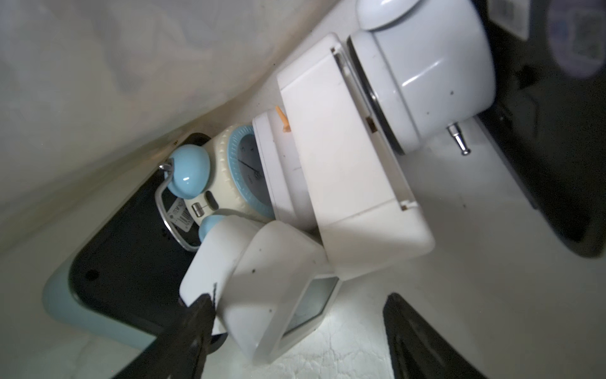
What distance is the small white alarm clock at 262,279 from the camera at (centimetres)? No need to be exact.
10 cm
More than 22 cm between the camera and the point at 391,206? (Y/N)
N
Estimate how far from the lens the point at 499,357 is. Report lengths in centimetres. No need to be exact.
12 cm
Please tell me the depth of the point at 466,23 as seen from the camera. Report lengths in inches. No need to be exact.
3 in
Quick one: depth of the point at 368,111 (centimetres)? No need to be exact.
11 cm
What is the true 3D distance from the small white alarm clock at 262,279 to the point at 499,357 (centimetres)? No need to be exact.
14 cm
